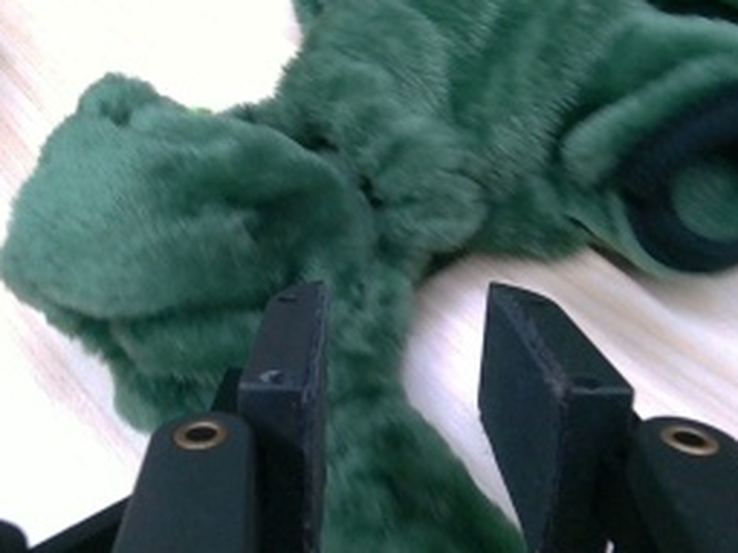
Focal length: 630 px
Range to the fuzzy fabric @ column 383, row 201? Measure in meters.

0.154 m

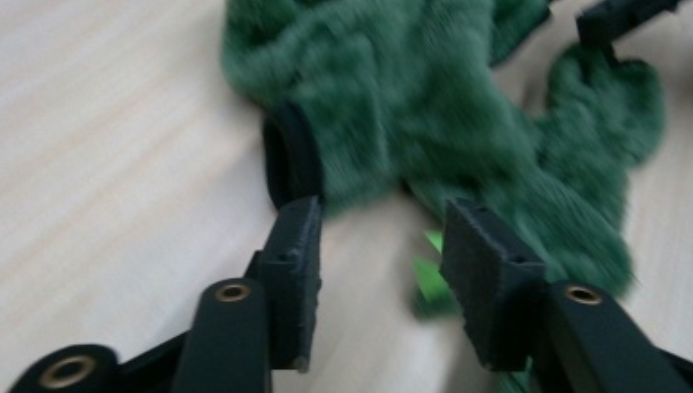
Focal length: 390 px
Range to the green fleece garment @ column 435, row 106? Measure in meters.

0.153 m

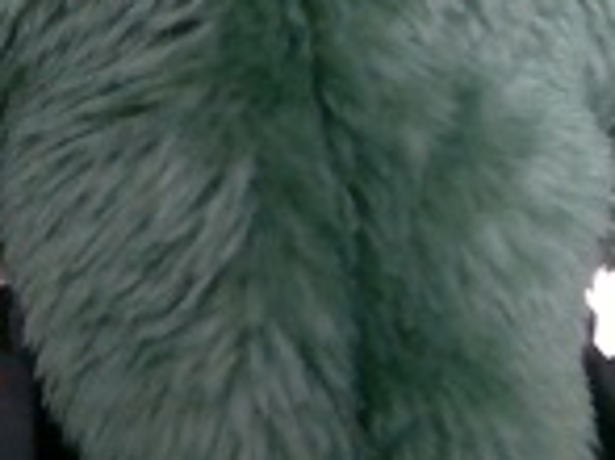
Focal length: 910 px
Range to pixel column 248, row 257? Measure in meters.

0.063 m

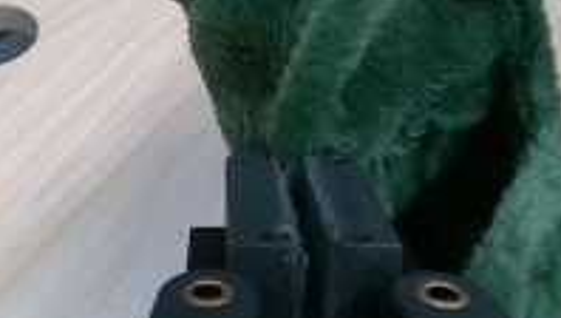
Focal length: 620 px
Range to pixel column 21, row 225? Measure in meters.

0.248 m

